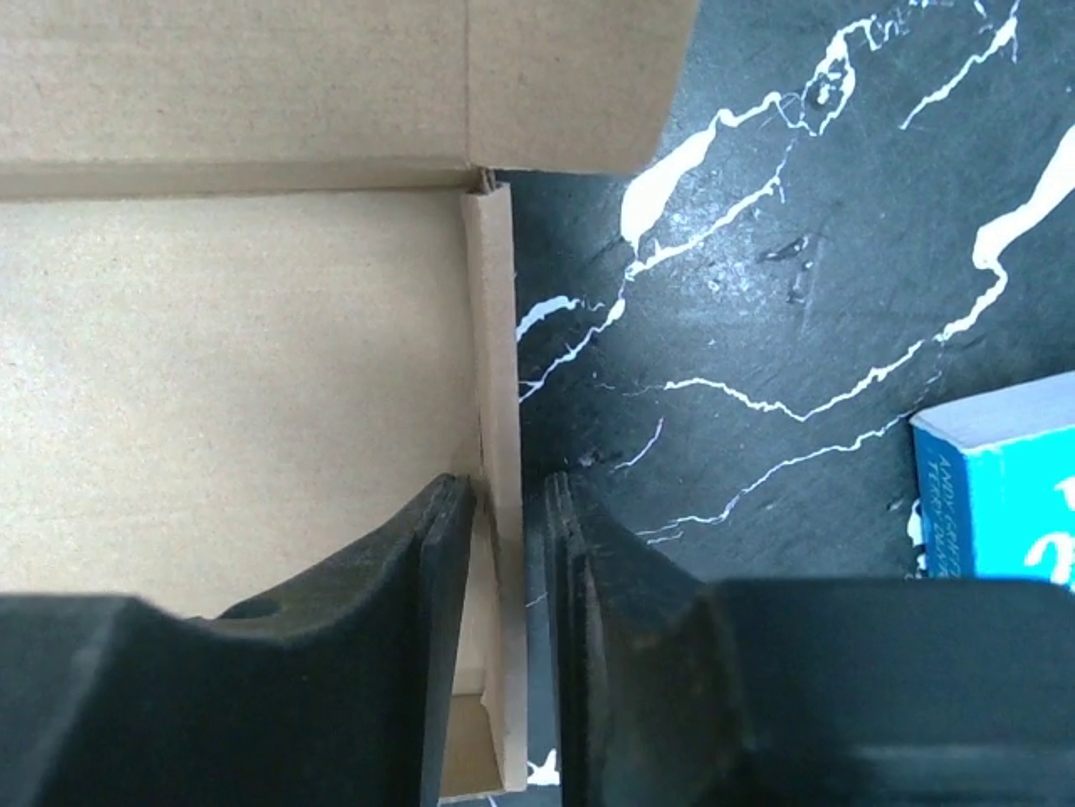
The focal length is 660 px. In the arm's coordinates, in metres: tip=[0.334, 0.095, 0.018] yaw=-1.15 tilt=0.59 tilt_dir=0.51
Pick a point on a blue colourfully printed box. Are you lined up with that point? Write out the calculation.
Blue colourfully printed box: pixel (995, 453)
Going straight down, the gripper lands at: (502, 484)
Gap right in the image ~ 0.096 m
Gap up in the image ~ 0.015 m
Image right, in the arm's axes = (cos(yaw), sin(yaw)) = (cos(-1.15), sin(-1.15)) = (0.408, -0.913)
Image up, in the arm's axes = (-sin(yaw), cos(yaw)) = (0.913, 0.408)
Move = gap right * image right + gap up * image up = 0.096 * (0.408, -0.913) + 0.015 * (0.913, 0.408) = (0.053, -0.082) m
New position = tip + move = (0.334, 0.095) + (0.053, -0.082) = (0.387, 0.013) m
Length of the move = sqrt(0.053**2 + (-0.082)**2) = 0.098 m
Lined up (within 0.02 m)? 0.098 >= 0.02, so no
